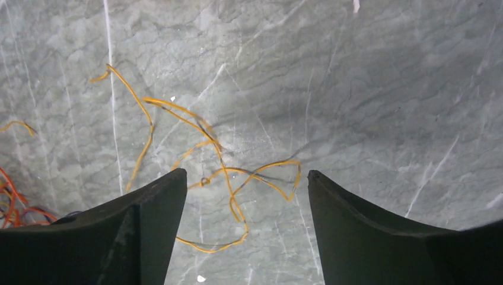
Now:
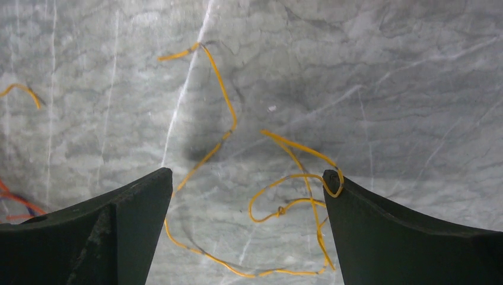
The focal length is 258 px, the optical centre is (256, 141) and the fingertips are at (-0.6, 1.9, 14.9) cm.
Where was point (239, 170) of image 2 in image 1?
[170, 154]
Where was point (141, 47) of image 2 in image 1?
[79, 76]
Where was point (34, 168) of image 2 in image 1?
[42, 184]
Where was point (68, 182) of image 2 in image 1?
[65, 190]
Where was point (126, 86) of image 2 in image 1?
[79, 107]
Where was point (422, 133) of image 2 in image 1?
[289, 90]
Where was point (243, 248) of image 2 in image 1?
[199, 225]
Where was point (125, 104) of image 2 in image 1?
[82, 120]
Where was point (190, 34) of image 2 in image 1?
[103, 59]
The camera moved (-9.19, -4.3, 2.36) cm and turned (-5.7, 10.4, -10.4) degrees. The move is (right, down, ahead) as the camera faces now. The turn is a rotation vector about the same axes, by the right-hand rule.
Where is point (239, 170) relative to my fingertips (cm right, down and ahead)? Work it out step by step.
Same point in image 1: (170, 154)
Lens distortion: small
Without the rotation = (170, 154) rotated by (5.7, -10.4, 10.4) degrees = (115, 107)
Parallax in x = 115 − 239 = -124 px
Pixels from centre = 115 − 256 = -141 px
Depth = (focal length × move right − pixels from centre × move ahead) ÷ parallax = (258 × (-9.19) − (-141) × 2.36) ÷ (-124) = (-2371.02 − (-332.76)) ÷ (-124) = -2038.26 ÷ (-124) = 16.4 cm
Right of the camera = (x − centre x) × depth ÷ focal length = (239 − 256) × 16.4 ÷ 258 = -1.1 cm
Down from the camera = (y − centre y) × depth ÷ focal length = (170 − 141) × 16.4 ÷ 258 = 1.8 cm
Offset = (right, down, depth) − fingertips = (-1.1, 1.8, 16.4) − (-0.6, 1.9, 14.9) = (-0.5, -0.1, 1.5) cm
Would the fingertips close on that exact spot? maybe
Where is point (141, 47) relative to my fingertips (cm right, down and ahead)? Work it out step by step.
Same point in image 1: (79, 76)
Lens distortion: small
Without the rotation = (79, 76) rotated by (5.7, -10.4, 10.4) degrees = (11, -8)
Parallax in x = 11 − 141 = -130 px
Pixels from centre = 11 − 256 = -245 px
Depth = (focal length × move right − pixels from centre × move ahead) ÷ parallax = (258 × (-9.19) − (-245) × 2.36) ÷ (-130) = (-2371.02 − (-578.2)) ÷ (-130) = -1792.82 ÷ (-130) = 13.8 cm
Right of the camera = (x − centre x) × depth ÷ focal length = (141 − 256) × 13.8 ÷ 258 = -6.2 cm
Down from the camera = (y − centre y) × depth ÷ focal length = (47 − 141) × 13.8 ÷ 258 = -5.0 cm
Offset = (right, down, depth) − fingertips = (-6.2, -5.0, 13.8) − (-0.6, 1.9, 14.9) = (-5.6, -6.9, -1.1) cm
Would the fingertips close on that exact spot? no
